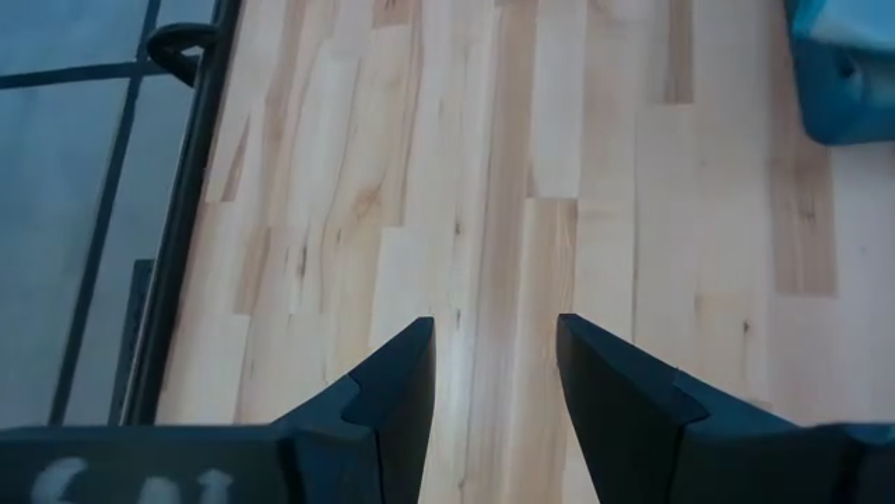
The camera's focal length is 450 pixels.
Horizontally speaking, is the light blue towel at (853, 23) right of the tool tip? Yes
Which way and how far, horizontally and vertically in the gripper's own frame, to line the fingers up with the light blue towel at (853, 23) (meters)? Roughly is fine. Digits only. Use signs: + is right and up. [0.23, 0.10]
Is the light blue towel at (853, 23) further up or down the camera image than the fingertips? Up
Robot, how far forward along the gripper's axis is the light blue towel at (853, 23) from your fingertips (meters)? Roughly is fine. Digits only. 0.21
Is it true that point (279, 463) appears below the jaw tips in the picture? Yes
